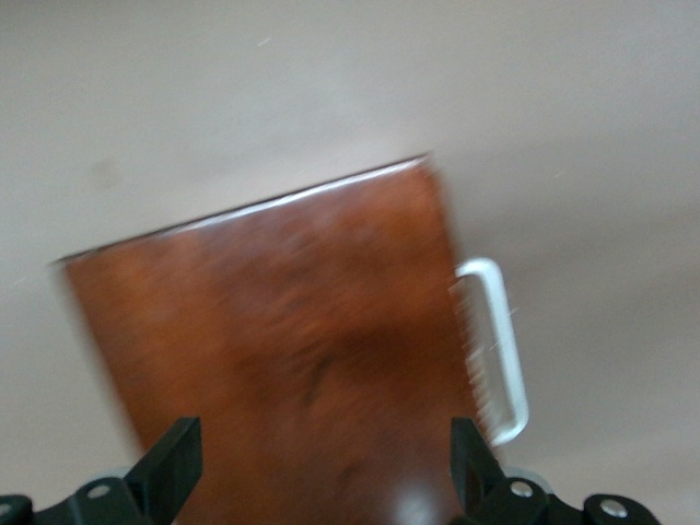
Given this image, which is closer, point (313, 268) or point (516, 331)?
point (313, 268)

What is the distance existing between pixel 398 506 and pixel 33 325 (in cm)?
47.4

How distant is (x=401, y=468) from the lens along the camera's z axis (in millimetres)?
316

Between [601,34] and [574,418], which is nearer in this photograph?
[601,34]

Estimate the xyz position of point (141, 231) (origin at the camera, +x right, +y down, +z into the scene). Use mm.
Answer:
(-243, -41, 484)

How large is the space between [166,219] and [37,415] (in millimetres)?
310

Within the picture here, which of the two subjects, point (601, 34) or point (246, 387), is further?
point (601, 34)

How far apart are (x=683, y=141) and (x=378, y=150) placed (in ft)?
1.111

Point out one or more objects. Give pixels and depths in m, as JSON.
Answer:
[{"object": "handle", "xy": [498, 340], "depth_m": 0.517}, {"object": "box", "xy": [295, 360], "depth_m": 0.296}]

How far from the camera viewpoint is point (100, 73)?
17.63 inches

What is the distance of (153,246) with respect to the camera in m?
0.278

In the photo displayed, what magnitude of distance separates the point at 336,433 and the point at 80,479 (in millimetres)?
451

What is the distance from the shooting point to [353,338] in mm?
293

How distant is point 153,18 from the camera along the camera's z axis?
1.434 ft

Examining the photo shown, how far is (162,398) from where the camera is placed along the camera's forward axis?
0.299 metres

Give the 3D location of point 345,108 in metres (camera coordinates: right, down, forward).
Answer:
(-0.009, -0.171, 0.458)

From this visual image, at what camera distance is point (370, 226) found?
27.7 cm

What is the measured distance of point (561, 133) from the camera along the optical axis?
0.465 meters
